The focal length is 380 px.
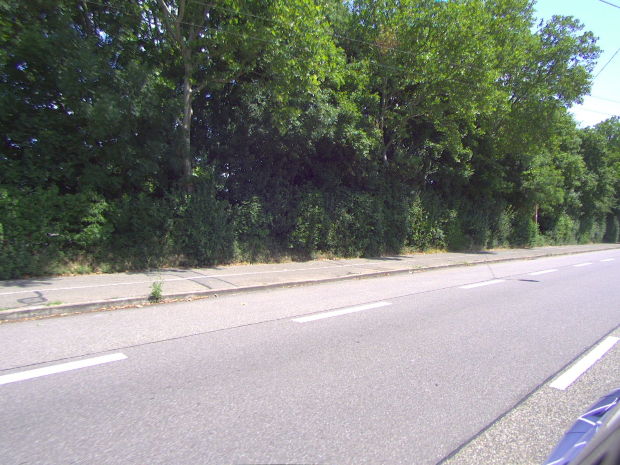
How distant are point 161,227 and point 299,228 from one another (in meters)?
5.80

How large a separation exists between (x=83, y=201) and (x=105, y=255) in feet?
5.27

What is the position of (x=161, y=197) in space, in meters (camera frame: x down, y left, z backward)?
(-1.30, 5.75, -14.44)

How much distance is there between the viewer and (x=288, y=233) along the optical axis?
1572 centimetres

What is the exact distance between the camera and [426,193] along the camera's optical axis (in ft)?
76.0

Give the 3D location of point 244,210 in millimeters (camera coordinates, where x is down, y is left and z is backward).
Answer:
(-792, 2437, -14065)

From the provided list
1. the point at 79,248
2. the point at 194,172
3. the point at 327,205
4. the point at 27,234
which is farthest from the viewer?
the point at 327,205

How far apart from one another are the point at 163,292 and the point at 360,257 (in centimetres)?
1145

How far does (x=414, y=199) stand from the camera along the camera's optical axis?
22.2m

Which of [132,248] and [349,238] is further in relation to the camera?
[349,238]

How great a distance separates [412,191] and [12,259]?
1874cm

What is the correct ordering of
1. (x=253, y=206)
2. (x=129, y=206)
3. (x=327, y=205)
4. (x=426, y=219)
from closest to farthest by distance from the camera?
(x=129, y=206), (x=253, y=206), (x=327, y=205), (x=426, y=219)

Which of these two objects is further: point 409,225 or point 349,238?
point 409,225

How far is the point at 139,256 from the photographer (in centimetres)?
1145

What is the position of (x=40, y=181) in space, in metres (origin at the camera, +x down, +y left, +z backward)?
(-1.34, 7.26, -9.86)

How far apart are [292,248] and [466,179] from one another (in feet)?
47.6

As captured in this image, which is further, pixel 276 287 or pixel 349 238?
pixel 349 238

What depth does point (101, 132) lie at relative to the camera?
33.2ft

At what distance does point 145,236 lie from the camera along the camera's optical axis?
1152 cm

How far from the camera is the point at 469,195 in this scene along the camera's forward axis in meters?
28.8

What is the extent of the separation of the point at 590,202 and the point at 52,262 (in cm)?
5627

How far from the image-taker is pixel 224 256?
13480 mm

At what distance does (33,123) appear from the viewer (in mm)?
9882
